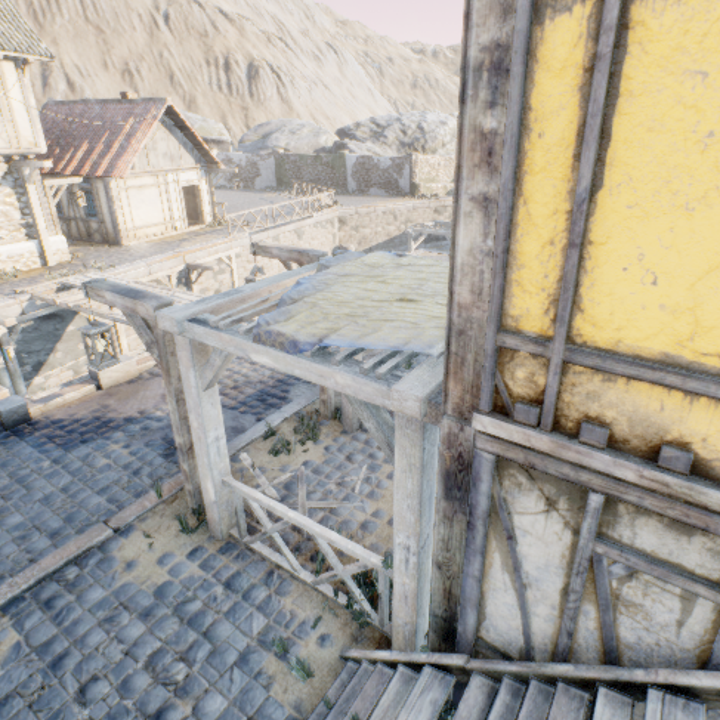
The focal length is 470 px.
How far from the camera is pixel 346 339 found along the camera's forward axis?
401cm

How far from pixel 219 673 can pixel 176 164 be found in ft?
75.3

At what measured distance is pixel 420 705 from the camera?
3.75 m

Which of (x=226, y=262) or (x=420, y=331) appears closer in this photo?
(x=420, y=331)

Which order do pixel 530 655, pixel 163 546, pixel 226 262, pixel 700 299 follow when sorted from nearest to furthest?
1. pixel 700 299
2. pixel 530 655
3. pixel 163 546
4. pixel 226 262

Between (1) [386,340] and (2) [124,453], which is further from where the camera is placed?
(2) [124,453]

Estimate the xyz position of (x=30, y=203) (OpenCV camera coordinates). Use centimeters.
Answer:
(-1172, -569, 1729)

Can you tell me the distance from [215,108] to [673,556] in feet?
229

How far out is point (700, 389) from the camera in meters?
2.20

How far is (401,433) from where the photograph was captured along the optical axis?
12.1 feet

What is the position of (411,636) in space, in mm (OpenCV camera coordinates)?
(499, 2550, 4578)

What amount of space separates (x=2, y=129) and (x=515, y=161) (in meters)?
19.6

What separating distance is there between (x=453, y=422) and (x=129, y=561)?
15.8 ft

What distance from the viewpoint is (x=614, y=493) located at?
2.62 meters

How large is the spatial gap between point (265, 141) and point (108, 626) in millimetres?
44290

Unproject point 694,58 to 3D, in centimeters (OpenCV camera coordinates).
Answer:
(136, -123, 176)

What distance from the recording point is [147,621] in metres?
5.29

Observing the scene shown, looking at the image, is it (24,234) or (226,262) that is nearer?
(24,234)

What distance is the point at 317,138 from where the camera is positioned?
41.8 m

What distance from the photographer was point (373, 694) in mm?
4206

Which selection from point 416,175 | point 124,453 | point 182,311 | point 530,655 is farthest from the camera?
point 416,175

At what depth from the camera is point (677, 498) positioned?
243cm

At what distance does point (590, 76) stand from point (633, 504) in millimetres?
2203
